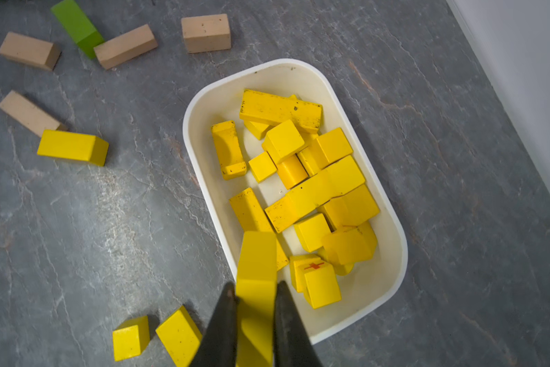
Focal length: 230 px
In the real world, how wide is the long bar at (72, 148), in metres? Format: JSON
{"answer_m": 0.029}
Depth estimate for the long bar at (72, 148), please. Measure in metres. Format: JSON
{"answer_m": 0.258}
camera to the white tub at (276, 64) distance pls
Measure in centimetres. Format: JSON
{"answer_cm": 24.9}
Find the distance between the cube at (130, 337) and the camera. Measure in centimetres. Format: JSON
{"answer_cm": 22.6}
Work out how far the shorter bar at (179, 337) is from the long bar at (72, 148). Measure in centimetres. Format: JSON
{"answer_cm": 22.2}
